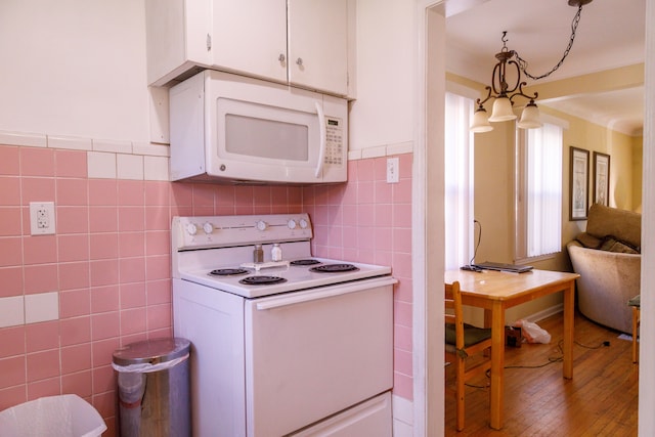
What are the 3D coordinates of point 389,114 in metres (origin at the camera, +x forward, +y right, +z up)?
(1.84, 0.28, 0.47)

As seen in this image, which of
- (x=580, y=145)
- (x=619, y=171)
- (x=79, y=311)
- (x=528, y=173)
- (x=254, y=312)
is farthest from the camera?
(x=619, y=171)

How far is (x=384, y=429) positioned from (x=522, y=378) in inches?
66.7

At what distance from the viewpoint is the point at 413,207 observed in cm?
172

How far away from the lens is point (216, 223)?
1931 mm

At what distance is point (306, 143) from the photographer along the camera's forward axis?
73.3 inches

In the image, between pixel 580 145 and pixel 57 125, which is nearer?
pixel 57 125

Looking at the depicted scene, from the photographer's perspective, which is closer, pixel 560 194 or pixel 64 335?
pixel 64 335

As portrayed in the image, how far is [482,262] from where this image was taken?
3.64 m

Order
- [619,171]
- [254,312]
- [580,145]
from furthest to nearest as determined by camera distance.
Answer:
[619,171]
[580,145]
[254,312]

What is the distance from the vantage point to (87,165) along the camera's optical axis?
5.38 ft

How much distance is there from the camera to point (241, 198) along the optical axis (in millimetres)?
2078

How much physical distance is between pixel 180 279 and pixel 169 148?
593 millimetres

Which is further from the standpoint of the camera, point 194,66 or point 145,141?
point 145,141

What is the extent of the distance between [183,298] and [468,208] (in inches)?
98.0

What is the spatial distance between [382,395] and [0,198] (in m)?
1.69

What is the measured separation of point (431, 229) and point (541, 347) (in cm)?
265

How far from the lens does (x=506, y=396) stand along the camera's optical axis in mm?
2721

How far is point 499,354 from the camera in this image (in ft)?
7.66

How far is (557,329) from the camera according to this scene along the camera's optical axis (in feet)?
13.7

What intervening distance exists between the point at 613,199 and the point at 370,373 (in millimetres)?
6165

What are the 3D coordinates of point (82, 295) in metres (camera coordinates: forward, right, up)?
(1.63, -0.98, -0.31)

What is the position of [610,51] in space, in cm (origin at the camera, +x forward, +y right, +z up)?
(338, 235, 138)
